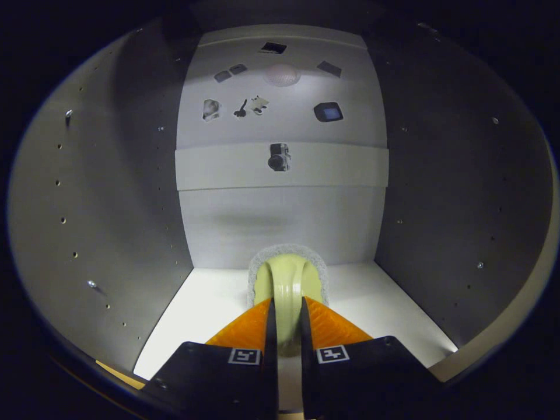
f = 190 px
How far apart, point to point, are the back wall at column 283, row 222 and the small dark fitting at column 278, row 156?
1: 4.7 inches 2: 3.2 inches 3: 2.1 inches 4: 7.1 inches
1: 4.7 inches
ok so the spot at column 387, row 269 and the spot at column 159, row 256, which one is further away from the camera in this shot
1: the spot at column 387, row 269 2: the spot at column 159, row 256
1: the spot at column 387, row 269
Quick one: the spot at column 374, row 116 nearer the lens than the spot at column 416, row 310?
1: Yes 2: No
2: No
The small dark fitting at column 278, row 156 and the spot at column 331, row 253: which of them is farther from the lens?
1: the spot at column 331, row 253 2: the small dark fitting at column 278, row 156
1: the spot at column 331, row 253
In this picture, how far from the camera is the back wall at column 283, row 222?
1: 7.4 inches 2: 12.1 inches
2: 12.1 inches
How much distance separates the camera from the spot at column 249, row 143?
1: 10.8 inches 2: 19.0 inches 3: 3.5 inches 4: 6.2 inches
1: 10.8 inches
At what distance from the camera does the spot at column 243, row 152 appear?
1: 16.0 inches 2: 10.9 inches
2: 10.9 inches
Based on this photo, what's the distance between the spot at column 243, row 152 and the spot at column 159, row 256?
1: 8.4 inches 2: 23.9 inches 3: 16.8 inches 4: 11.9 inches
1: 8.4 inches
